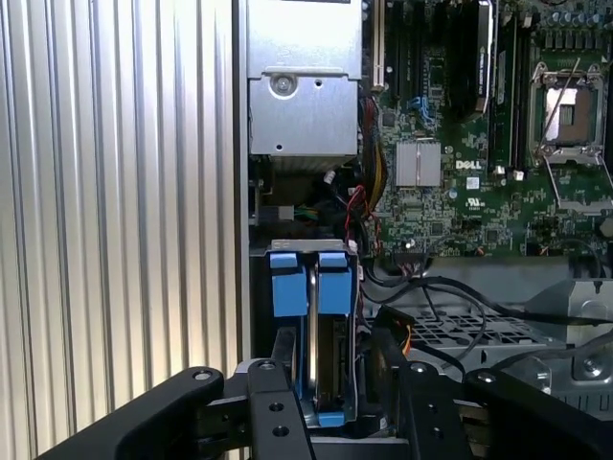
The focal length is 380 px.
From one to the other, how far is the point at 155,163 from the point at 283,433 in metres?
0.351

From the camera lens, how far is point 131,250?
388 mm

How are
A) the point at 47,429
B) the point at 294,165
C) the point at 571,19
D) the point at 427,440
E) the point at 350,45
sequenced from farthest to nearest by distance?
the point at 47,429, the point at 571,19, the point at 294,165, the point at 350,45, the point at 427,440

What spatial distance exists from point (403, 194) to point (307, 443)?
32.2cm

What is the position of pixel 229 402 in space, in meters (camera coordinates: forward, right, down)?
(0.104, -0.021, 0.046)

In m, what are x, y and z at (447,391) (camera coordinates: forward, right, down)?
(0.099, 0.037, 0.041)

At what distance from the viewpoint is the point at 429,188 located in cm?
37.5

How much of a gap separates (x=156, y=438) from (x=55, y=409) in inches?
16.06

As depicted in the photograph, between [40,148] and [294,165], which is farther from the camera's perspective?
[40,148]

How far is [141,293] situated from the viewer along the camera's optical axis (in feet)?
1.288

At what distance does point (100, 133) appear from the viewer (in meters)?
0.374

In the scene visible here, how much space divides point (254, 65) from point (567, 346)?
12.73 inches

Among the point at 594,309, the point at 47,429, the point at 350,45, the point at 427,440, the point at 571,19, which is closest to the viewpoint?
the point at 427,440

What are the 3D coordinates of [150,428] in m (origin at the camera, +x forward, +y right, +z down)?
(0.087, -0.036, 0.045)

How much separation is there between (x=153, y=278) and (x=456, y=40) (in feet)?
1.237

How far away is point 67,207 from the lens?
0.379 metres

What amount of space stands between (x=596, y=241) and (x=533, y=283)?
7.5 cm

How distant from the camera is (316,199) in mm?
371

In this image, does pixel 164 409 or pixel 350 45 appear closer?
pixel 164 409

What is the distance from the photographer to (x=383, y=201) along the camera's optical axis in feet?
1.224

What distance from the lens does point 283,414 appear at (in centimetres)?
8.8

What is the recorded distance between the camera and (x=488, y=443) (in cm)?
10.4
